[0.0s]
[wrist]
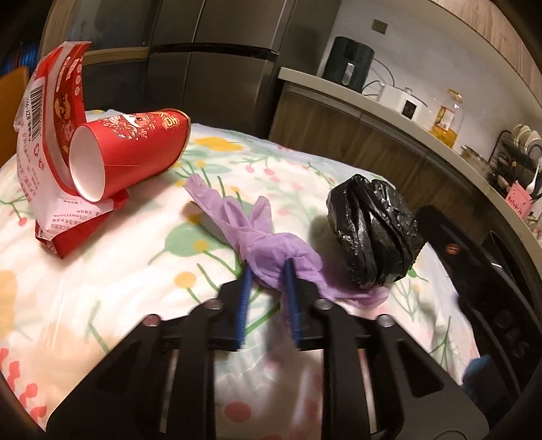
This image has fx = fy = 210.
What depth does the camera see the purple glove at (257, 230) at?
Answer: Approx. 13.4 cm.
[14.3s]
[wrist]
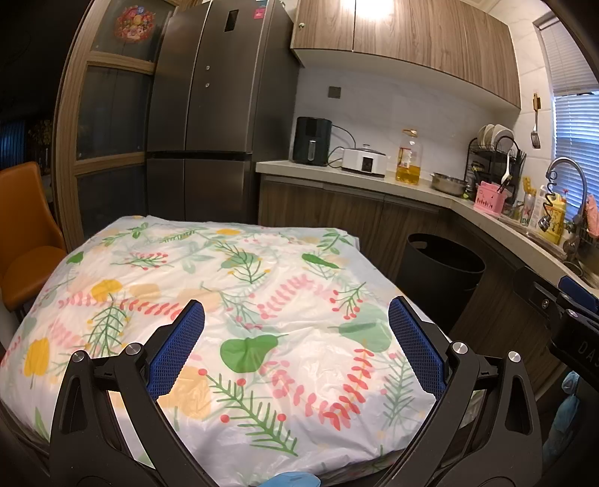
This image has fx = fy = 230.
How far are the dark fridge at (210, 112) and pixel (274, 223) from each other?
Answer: Approx. 65.4 cm.
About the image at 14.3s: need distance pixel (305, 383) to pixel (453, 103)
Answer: Approx. 181.6 cm.
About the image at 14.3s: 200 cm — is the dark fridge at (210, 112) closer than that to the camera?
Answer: Yep.
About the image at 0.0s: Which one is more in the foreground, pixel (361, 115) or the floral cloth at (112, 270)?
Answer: The floral cloth at (112, 270).
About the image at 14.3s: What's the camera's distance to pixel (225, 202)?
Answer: Approx. 105.0 cm.
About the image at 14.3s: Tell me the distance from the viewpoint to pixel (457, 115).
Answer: Approx. 114.7 cm.
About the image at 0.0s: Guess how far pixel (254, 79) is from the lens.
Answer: Approx. 59.1 cm.
